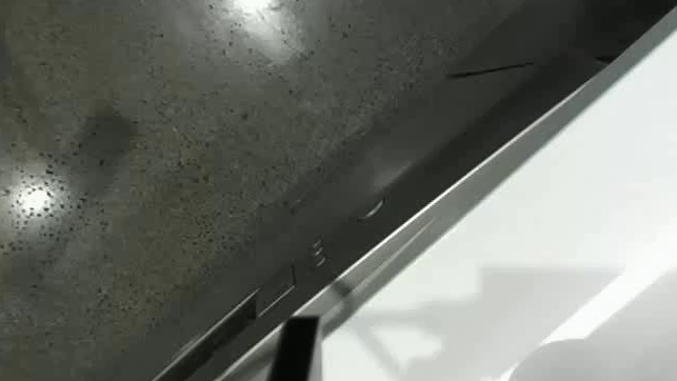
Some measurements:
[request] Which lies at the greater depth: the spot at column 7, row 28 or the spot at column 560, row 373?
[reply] the spot at column 7, row 28
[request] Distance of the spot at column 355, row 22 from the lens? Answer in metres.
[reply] 1.22 metres
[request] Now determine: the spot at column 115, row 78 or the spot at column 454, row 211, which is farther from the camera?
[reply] the spot at column 115, row 78
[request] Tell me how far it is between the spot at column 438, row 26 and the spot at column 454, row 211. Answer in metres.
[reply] 0.91 metres
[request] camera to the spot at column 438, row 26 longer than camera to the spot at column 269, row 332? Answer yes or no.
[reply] yes
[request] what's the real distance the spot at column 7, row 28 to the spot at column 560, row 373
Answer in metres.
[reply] 1.10 metres
